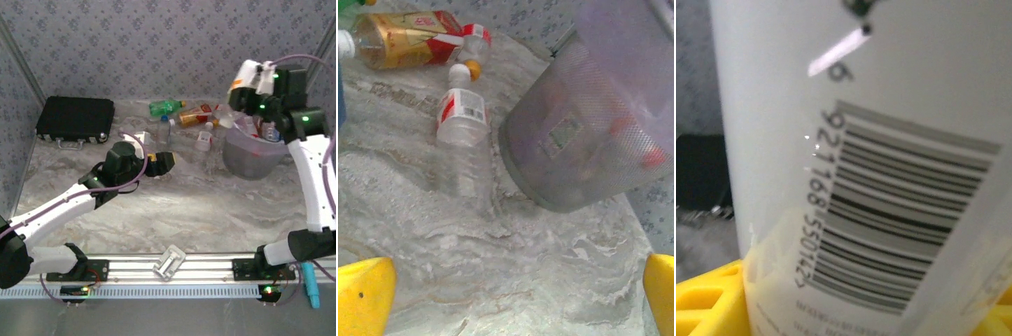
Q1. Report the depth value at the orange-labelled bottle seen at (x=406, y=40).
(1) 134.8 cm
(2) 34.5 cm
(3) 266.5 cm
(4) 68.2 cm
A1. 2

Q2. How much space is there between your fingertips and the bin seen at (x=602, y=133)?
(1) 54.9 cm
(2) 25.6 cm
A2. 2

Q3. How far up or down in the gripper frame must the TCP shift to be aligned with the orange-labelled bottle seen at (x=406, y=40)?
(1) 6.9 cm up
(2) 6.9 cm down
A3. 1

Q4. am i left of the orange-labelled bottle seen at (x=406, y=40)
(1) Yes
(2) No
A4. 2

